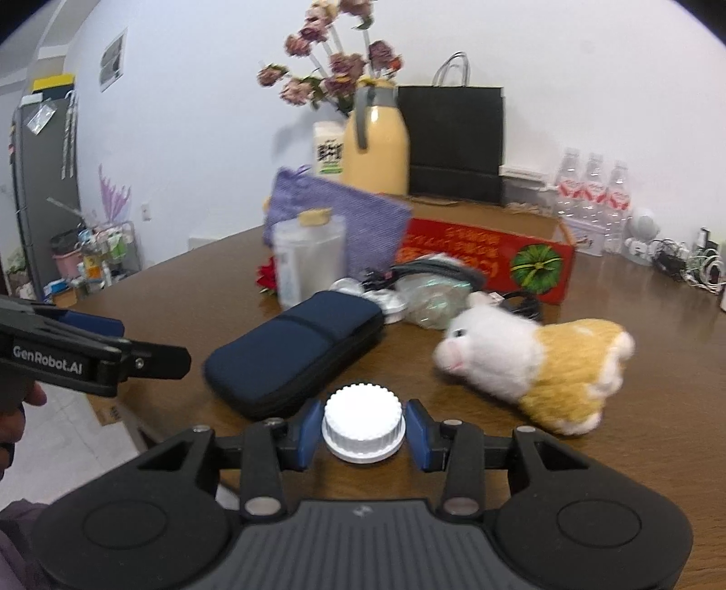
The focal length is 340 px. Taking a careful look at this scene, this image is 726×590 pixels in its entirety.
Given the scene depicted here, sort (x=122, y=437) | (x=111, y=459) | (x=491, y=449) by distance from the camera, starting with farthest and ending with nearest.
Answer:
(x=122, y=437) → (x=111, y=459) → (x=491, y=449)

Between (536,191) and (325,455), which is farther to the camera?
(536,191)

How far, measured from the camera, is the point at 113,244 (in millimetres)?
1359

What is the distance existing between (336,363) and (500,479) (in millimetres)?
123

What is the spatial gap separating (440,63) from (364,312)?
0.781 metres

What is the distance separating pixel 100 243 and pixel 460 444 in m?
1.952

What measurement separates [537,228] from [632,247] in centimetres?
34.4

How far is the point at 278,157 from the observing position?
3.170 ft

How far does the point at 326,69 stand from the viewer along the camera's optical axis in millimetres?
765

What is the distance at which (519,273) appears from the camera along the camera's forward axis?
34.2 centimetres

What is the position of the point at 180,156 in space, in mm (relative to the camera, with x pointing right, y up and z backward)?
(-785, 733, -1155)

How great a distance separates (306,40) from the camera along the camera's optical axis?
529 millimetres

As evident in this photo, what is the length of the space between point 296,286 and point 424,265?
11.0 centimetres

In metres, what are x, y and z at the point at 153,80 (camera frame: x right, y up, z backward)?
(-1.000, 1.176, -1.041)

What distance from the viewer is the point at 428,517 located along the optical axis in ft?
0.172

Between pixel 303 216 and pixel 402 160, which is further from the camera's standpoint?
pixel 402 160

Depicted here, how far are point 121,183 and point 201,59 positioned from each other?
3.137 feet

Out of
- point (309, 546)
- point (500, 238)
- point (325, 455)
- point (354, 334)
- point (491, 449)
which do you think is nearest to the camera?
point (309, 546)

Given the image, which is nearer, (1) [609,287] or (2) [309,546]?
(2) [309,546]

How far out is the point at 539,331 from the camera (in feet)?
0.584

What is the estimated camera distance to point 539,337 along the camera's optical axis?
17.4 cm

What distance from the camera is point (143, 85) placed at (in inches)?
42.55

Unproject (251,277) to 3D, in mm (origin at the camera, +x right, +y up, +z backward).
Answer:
(-139, 62, -400)
